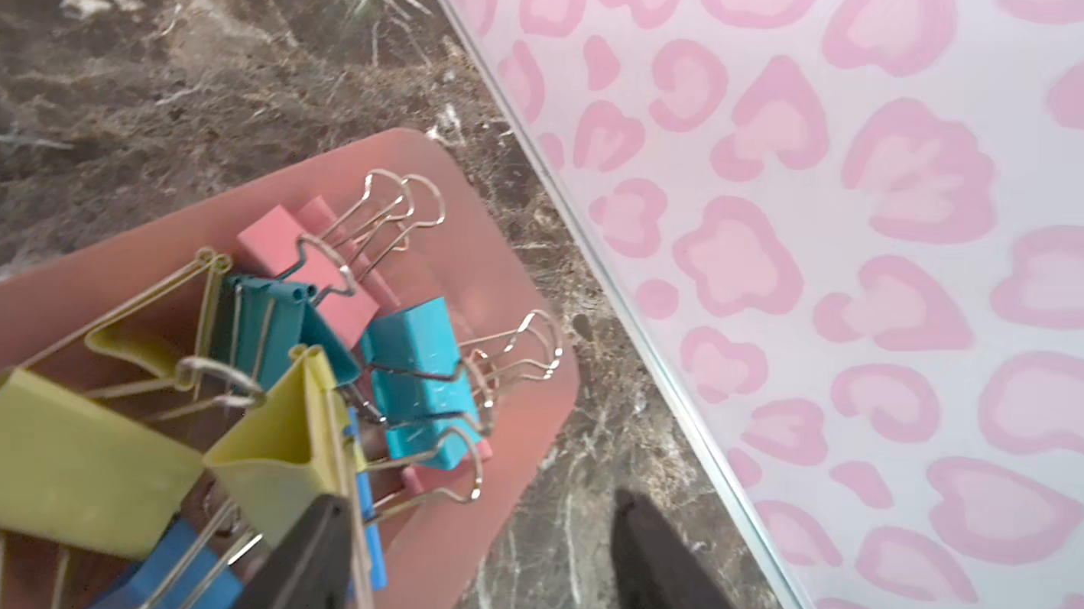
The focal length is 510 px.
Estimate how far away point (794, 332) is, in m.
0.37
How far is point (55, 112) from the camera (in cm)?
17.5
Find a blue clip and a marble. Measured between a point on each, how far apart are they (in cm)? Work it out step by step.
Blue clip: pixel (435, 385), depth ≈ 17.4 cm
Marble: pixel (73, 28), depth ≈ 19.0 cm
Gap in the image plane ≈ 18.1 cm
Depth gap = 19.0 - 17.4 = 1.6 cm
Total distance = √(gap in the image plane² + depth gap²) = √(18.1² + 1.6²) = 18.2 cm
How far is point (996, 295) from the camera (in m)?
0.30
